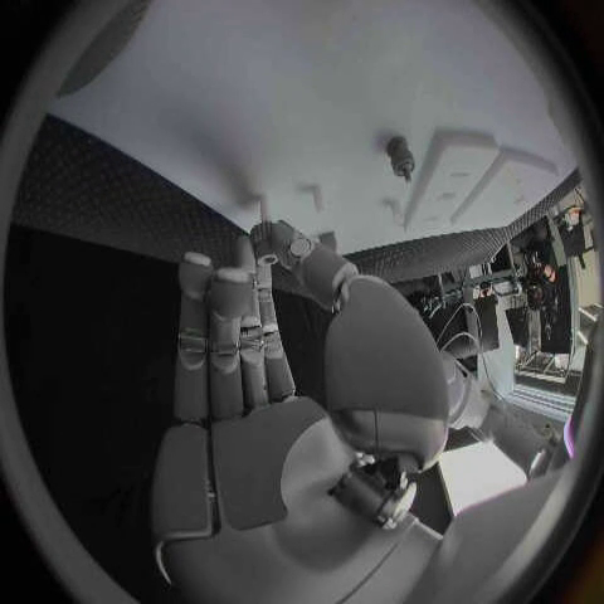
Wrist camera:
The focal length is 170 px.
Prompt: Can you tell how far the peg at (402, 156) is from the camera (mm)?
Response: 71 millimeters

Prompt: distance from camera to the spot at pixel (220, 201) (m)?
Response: 0.111 meters

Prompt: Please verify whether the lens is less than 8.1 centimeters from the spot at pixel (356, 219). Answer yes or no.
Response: no

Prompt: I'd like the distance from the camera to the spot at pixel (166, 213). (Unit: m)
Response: 0.105 meters

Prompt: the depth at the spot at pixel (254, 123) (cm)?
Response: 6.3 centimeters

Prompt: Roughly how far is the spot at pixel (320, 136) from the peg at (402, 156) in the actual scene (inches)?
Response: 1.8 inches

